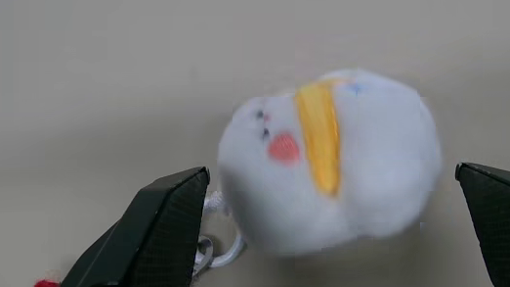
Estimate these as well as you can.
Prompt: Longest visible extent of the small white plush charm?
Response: 6.7cm

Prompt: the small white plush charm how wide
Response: 4.8cm

